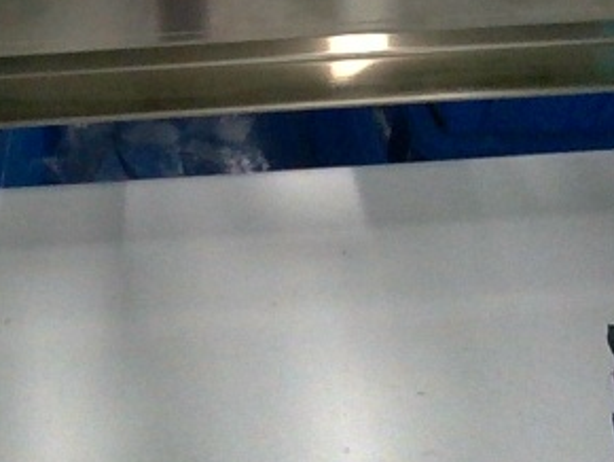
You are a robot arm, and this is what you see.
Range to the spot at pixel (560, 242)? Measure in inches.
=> 15.4
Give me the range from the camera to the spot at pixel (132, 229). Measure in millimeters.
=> 375
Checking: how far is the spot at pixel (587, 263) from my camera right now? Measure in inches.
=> 15.1
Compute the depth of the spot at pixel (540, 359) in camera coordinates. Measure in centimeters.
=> 35.2
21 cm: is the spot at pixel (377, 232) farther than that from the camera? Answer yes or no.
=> Yes
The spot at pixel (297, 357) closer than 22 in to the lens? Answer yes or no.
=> Yes
